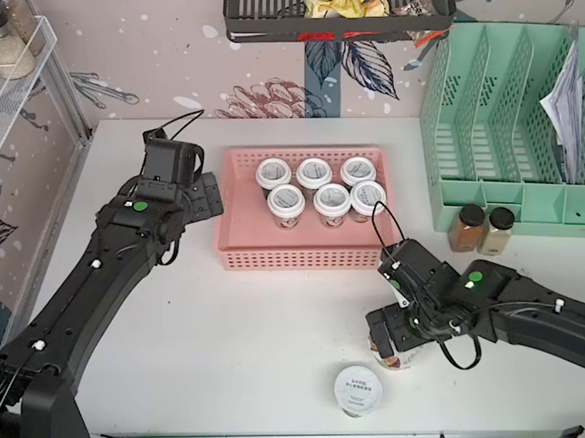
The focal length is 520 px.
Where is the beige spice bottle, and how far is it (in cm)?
(494, 238), 96.4 cm
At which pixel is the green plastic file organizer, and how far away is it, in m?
(489, 141), 1.198 m
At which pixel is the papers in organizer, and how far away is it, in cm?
(563, 101), 90.8 cm
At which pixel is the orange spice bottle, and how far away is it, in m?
(468, 234), 0.959 m
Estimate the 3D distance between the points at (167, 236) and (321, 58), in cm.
68.1
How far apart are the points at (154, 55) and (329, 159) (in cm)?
44.7
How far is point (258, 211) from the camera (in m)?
1.076
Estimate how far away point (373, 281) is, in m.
0.975
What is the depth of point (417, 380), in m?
0.854
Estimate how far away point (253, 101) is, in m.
1.239
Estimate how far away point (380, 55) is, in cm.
115.9
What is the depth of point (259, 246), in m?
1.031
